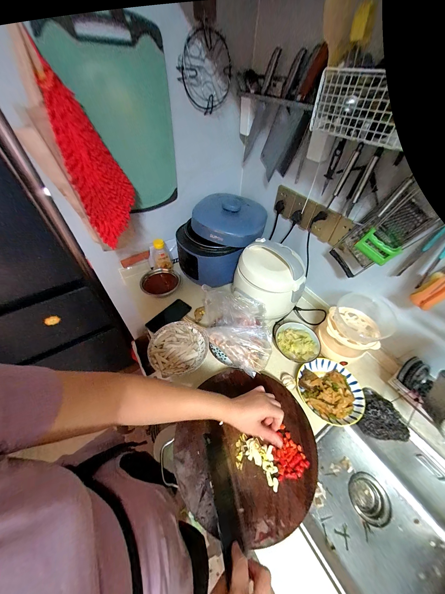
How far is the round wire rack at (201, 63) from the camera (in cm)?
55.5
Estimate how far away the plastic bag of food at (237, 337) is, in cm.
62.8
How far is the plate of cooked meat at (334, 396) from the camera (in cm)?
56.8
